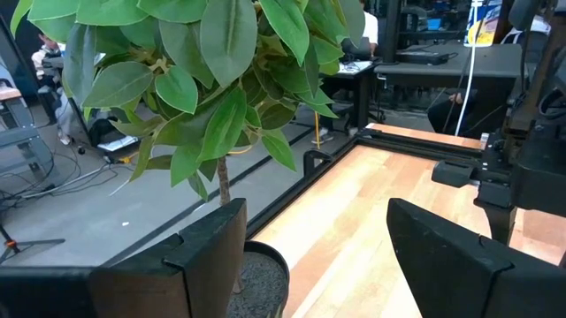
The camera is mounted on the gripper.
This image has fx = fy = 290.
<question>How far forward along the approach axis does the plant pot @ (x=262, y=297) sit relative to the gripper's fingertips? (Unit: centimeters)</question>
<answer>About 14.4cm.</answer>
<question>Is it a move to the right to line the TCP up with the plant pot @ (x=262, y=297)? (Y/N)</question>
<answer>N.</answer>
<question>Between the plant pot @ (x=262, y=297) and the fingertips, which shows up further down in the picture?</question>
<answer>The plant pot @ (x=262, y=297).</answer>
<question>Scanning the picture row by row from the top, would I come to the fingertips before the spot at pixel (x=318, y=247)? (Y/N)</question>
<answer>Y.</answer>
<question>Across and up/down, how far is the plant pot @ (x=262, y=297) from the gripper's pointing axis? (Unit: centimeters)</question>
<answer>Left: 3.6cm; down: 18.7cm.</answer>
